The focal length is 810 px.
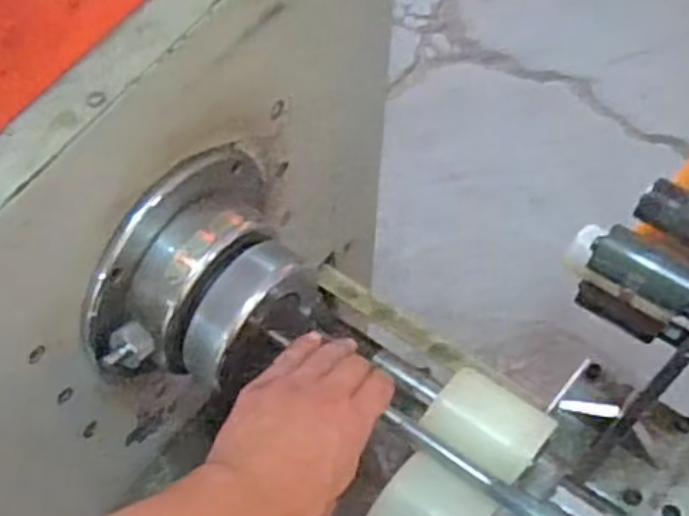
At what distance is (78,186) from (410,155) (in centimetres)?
145.1

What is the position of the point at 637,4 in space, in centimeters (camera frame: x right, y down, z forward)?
(63.8, -55.8, 210.2)

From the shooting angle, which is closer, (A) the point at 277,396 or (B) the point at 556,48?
(A) the point at 277,396

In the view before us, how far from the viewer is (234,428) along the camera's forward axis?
1.622 feet

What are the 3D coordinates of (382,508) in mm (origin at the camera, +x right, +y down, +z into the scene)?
(24, 165, 530)

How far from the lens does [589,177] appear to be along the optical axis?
1.54 metres

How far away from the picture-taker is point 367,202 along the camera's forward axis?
90.7 cm

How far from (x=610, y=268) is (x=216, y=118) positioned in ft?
0.89

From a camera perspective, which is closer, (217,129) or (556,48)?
(217,129)

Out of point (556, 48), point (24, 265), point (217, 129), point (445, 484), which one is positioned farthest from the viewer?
point (556, 48)

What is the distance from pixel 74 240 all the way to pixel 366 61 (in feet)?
1.12

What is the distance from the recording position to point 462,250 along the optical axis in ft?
6.37

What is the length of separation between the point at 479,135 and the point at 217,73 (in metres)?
1.38

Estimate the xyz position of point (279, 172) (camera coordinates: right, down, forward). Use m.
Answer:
(-0.056, -0.070, 0.689)

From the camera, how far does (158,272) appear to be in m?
0.55

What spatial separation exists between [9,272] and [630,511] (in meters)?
0.51

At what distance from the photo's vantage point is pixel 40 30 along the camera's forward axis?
445mm

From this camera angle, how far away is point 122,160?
0.51 meters

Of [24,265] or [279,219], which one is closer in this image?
[24,265]

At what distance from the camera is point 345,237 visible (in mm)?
899

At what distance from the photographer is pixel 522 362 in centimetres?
162.8

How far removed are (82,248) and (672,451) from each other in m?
0.50

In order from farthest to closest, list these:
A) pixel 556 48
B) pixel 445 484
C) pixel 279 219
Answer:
pixel 556 48 > pixel 279 219 > pixel 445 484
